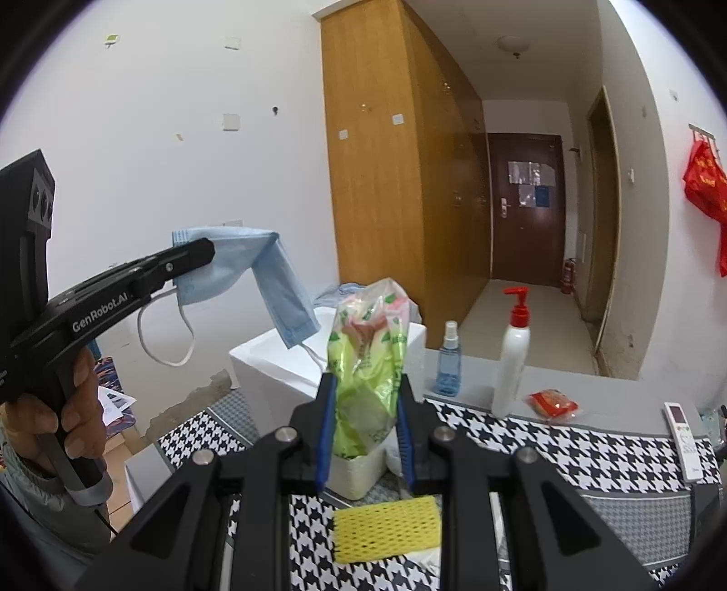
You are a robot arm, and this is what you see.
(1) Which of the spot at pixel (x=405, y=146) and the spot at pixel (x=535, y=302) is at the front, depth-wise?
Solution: the spot at pixel (x=405, y=146)
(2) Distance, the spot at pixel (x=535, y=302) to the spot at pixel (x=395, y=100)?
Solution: approximately 2.54 meters
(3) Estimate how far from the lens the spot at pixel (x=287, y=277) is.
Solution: approximately 0.23 meters
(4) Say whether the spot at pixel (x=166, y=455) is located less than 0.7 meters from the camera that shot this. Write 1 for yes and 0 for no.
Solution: 1
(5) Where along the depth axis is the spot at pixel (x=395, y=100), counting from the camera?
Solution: approximately 1.17 meters
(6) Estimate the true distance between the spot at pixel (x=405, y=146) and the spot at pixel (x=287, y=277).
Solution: approximately 1.35 meters
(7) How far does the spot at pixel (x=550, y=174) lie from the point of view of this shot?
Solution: approximately 2.66 meters
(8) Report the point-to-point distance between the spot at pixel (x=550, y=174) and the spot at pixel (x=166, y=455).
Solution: approximately 4.08 meters
